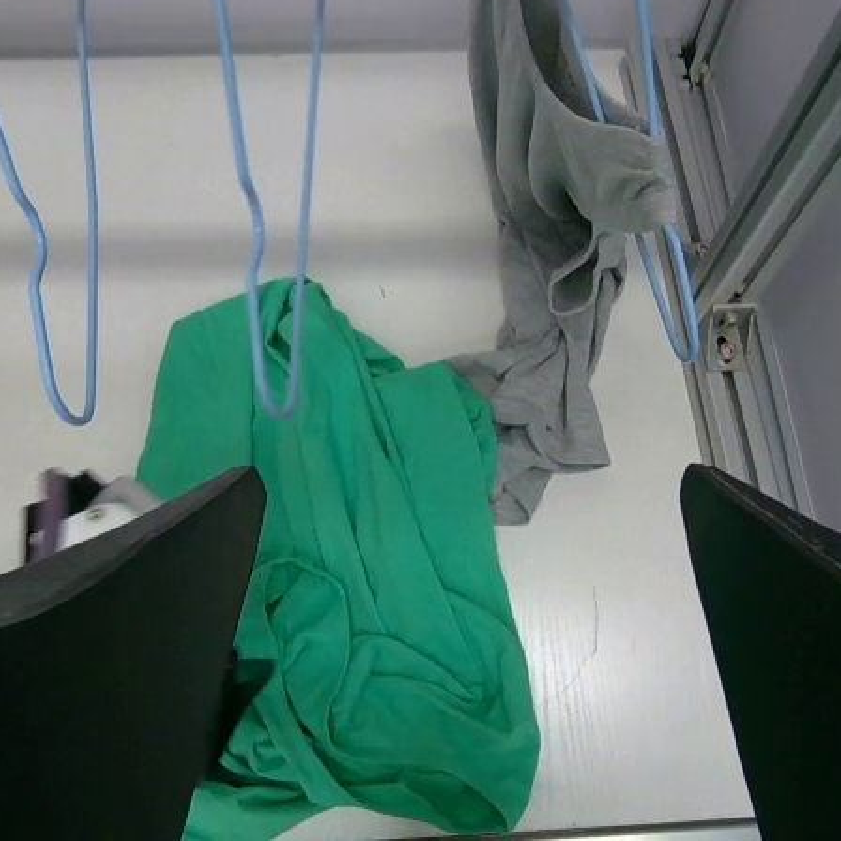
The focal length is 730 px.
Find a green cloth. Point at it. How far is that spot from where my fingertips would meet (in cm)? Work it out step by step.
Where the fingertips would meet: at (468, 486), depth ≈ 14.9 cm
Green cloth: at (395, 710), depth ≈ 48.0 cm
Ahead = object depth - fingertip depth = 48.0 - 14.9 = 33.1 cm
Right of the fingertips ≈ -5.1 cm
Down from the fingertips ≈ 18.7 cm
Distance = √(ahead² + right² + down²) = √(33.1² + (-5.1)² + 18.7²) = 38.4 cm
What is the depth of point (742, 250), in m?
0.49
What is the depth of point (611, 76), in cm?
75.0
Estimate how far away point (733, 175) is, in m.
0.71
